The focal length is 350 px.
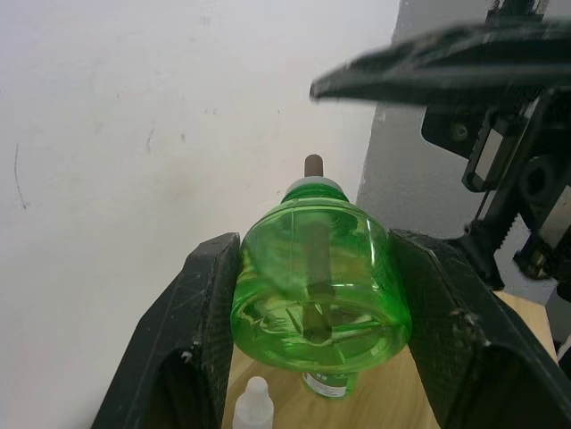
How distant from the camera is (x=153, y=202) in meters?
0.249

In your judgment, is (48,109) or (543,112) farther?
(48,109)

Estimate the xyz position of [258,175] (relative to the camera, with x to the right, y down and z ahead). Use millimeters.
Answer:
(-26, -38, 360)

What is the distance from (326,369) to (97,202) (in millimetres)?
183

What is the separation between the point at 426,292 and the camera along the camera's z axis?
73 mm

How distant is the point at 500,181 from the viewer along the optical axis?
12.4 cm

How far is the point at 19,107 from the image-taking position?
0.166m

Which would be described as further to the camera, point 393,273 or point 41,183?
point 41,183

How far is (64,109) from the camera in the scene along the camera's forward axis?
18.4cm

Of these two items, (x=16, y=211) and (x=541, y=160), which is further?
(x=16, y=211)

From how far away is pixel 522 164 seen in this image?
117 mm

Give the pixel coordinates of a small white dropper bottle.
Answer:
[254,401]

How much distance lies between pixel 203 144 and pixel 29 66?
12.8 centimetres

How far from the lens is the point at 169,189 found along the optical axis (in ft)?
0.852

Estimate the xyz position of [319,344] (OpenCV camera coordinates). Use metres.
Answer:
(0.009, 0.031, 0.084)

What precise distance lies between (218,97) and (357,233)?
0.229m

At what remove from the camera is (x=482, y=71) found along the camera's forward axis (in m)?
0.083

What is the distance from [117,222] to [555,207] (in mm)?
228
